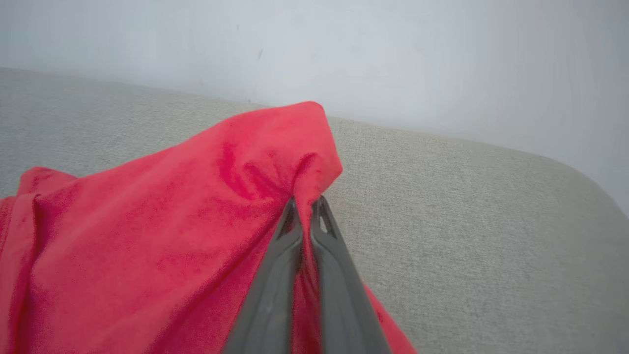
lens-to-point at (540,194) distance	225 millimetres
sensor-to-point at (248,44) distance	363 millimetres
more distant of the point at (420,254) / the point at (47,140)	The point at (47,140)
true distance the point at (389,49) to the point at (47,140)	407 millimetres
